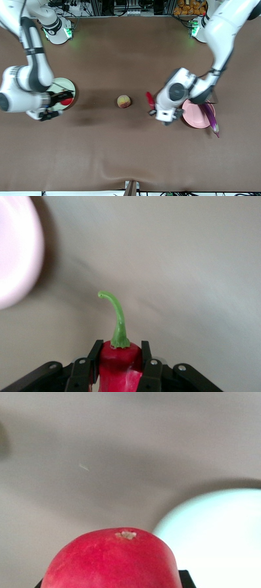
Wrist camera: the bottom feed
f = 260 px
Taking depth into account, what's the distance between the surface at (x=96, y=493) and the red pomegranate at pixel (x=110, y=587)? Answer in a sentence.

The straight-line distance between the surface at (x=96, y=493) and the red pomegranate at pixel (x=110, y=587) is 244 mm.

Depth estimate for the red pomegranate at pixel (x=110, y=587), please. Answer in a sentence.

In camera coordinates, the red pomegranate at pixel (x=110, y=587) has a depth of 100 mm.

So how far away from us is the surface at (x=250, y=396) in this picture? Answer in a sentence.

The surface at (x=250, y=396) lies at roughly 225 mm from the camera.

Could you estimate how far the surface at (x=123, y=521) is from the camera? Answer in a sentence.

The estimated depth of the surface at (x=123, y=521) from the camera is 342 mm.

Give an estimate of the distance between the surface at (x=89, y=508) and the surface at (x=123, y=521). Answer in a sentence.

Measured point to point, the surface at (x=89, y=508) and the surface at (x=123, y=521) are 53 mm apart.

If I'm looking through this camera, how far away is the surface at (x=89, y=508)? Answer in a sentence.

The surface at (x=89, y=508) appears at a camera distance of 357 mm.

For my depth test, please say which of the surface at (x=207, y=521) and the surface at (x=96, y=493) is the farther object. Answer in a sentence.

Of the surface at (x=207, y=521) and the surface at (x=96, y=493), the one farther from the camera is the surface at (x=96, y=493).

